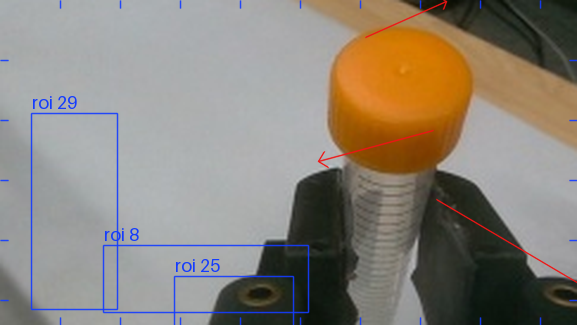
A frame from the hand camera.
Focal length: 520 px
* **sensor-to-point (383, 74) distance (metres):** 0.061
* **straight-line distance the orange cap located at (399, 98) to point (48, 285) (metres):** 0.250
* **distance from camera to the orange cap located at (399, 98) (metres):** 0.059
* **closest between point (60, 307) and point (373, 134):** point (373, 134)
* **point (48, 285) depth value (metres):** 0.261
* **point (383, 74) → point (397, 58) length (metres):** 0.003
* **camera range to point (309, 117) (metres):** 0.347
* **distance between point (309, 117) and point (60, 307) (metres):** 0.184
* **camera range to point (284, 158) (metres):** 0.320
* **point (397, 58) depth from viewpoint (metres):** 0.062
